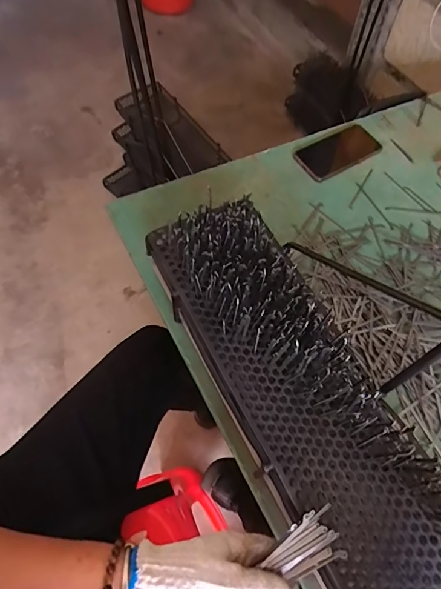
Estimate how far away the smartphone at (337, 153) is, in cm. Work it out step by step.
Opposite edges: (303, 168), (372, 136)
True size across the line of sight ≈ 13.7 cm
Size in pixels = √((372 − 303)² + (168 − 136)²) = 76 px
Focal length ≈ 390 px
Depth = focal length × true size ÷ size in pixels = 390 × 13.7 ÷ 76 = 70.3 cm
